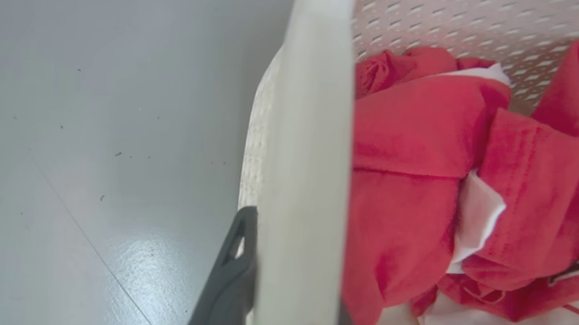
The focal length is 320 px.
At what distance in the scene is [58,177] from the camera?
0.662ft

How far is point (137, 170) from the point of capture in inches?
8.55

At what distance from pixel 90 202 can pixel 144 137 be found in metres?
0.06

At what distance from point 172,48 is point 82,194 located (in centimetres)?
12.0

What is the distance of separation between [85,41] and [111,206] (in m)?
0.12

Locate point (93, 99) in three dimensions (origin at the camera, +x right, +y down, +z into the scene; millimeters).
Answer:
(-136, -44, 213)

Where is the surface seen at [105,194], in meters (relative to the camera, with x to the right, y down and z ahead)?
(-0.127, 0.022, 0.210)

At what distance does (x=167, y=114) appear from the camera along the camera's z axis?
22.4 cm

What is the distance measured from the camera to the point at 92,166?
21.0cm

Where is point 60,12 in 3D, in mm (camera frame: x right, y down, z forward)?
(-156, -103, 207)

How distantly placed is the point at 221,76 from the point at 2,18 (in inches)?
5.85

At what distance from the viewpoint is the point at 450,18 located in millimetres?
152

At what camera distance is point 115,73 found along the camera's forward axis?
21.7 cm

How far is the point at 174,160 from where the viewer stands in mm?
222

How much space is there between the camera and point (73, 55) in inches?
8.24

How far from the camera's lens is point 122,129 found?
216 mm

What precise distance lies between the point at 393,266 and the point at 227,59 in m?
0.18

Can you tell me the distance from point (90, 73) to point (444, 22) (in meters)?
0.22
